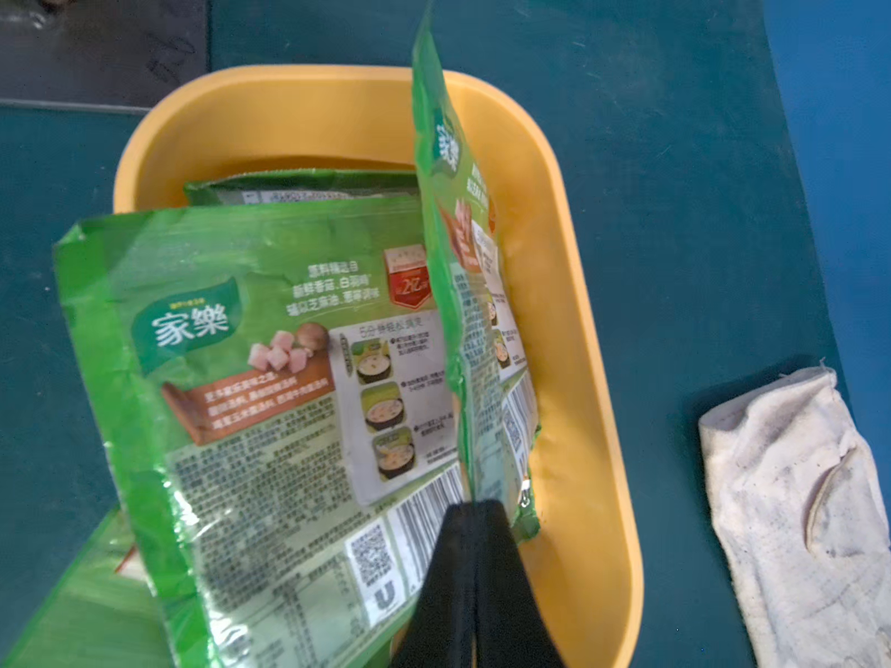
**Question:** Could the gripper sweep through the whole left half of the photo and hit the part of the yellow tub @ (265, 117)?
**Answer:** yes

**Question:** Would rotating the camera to the right push the yellow tub @ (265, 117) further from the centre of view?
**Answer:** yes

